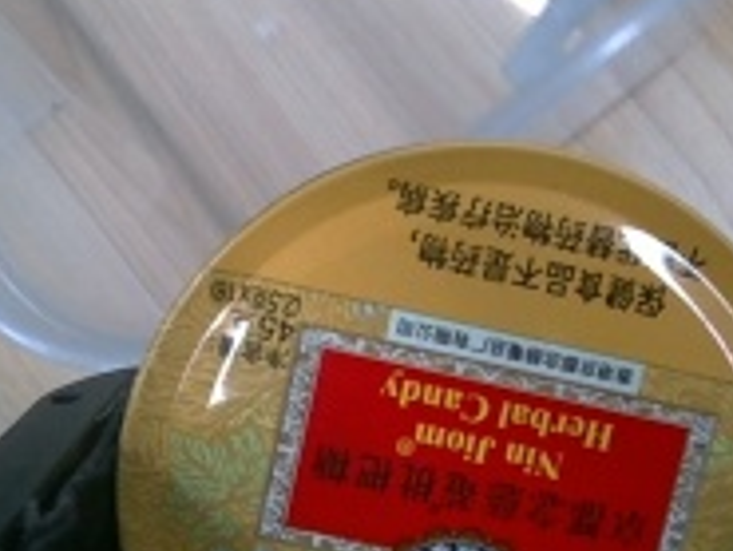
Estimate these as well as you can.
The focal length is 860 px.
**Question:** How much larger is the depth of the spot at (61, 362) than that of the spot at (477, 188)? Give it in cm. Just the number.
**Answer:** 14.9

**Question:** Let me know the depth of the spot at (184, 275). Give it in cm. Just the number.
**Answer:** 22.8

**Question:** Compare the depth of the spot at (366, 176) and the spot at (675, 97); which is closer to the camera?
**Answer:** spot at (366, 176)

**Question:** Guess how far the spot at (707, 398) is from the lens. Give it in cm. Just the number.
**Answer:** 7.6

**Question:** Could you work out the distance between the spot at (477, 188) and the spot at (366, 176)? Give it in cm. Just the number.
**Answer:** 1.0

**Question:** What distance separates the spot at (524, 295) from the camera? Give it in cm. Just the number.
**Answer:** 7.7

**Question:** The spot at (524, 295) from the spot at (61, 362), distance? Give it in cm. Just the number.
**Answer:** 17.8

